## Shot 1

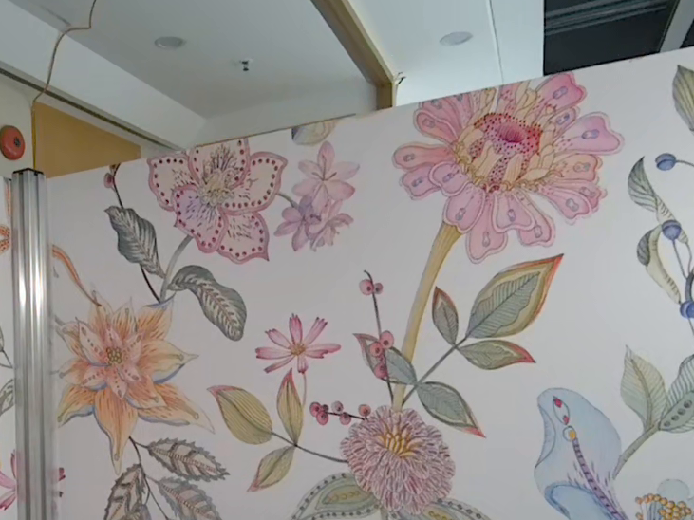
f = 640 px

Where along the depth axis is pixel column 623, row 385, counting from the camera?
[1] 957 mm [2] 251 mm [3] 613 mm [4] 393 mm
3
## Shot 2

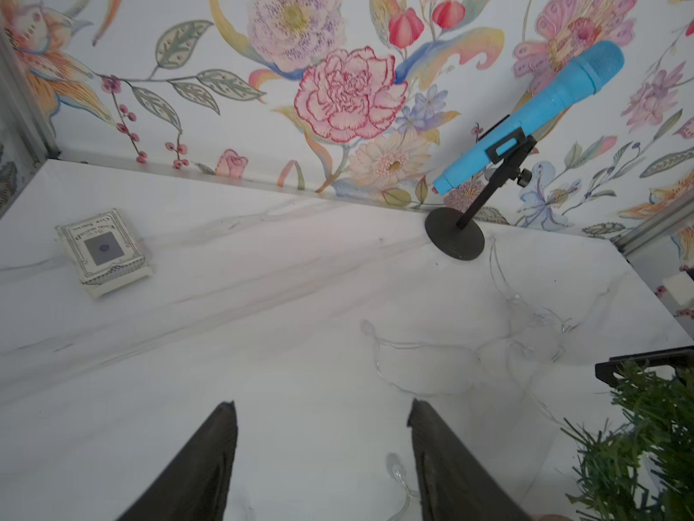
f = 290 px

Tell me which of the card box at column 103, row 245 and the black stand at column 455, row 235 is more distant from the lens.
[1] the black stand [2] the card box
1
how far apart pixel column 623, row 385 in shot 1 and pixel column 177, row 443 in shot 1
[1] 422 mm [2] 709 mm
1
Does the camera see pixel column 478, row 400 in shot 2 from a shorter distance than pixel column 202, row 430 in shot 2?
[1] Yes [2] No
2
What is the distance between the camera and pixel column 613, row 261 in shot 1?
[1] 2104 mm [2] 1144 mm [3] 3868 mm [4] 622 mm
4
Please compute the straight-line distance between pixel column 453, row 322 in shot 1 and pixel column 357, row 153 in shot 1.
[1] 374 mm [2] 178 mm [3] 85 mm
2
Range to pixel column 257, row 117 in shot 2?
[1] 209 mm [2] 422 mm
2
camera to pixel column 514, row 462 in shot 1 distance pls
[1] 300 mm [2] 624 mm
2
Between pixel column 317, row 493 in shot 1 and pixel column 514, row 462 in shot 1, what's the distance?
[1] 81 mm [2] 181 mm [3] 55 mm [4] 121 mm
2
